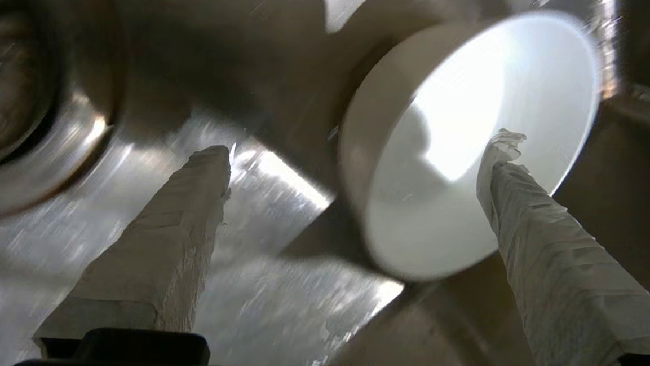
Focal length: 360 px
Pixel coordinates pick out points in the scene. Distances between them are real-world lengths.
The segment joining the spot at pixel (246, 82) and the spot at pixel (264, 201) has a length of 2.3 inches.
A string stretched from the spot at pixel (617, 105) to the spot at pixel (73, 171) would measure 12.1 inches.
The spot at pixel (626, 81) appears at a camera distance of 8.9 inches.
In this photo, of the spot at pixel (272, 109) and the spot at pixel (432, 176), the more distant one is the spot at pixel (432, 176).
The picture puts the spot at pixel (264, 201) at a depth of 7.2 inches.
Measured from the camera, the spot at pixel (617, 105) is 9.2 inches away.
